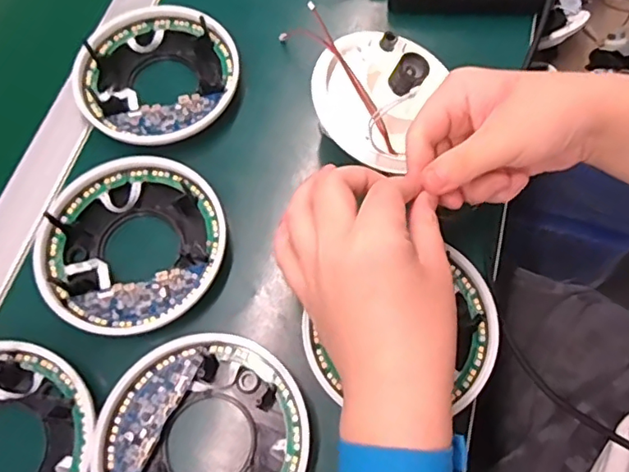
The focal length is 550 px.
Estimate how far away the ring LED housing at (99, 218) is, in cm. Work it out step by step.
Endpoints: (33, 247), (227, 246)
Real size ~ 14.3 cm
Size in the image = sqrt((227 - 33)**2 + (247 - 246)**2) = 194 px
Distance from the camera = focal length * real size / size in the image = 550 * 14.3 / 194 = 40.5 cm
